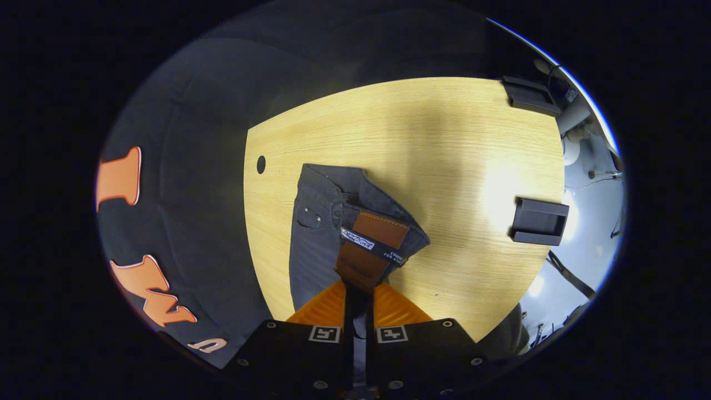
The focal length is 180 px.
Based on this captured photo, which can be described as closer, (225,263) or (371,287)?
(371,287)

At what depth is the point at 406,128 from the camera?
226mm

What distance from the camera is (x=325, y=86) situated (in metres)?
0.547

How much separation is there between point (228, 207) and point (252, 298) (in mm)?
436

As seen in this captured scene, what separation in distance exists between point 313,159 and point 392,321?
1.064 feet

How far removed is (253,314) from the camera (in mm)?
537

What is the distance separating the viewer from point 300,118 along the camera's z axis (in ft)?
1.143

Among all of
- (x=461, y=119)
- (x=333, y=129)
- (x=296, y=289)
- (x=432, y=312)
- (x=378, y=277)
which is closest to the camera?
(x=378, y=277)

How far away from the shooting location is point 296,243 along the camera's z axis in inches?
14.54

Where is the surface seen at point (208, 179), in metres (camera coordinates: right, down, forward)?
(-0.464, -0.089, 0.408)

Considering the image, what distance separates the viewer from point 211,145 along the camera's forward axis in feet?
1.296

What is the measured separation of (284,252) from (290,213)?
130 mm

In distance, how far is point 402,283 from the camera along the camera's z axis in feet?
0.840

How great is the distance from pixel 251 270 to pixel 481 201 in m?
0.738

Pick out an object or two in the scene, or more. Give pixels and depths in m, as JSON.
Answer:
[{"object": "jeans", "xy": [316, 244], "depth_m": 0.330}, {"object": "fine straight grain", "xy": [444, 139], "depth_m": 0.199}]

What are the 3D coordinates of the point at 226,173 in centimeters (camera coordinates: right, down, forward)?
(-43.0, -11.8, 47.0)

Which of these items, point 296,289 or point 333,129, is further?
point 296,289

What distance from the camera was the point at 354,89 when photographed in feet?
0.870
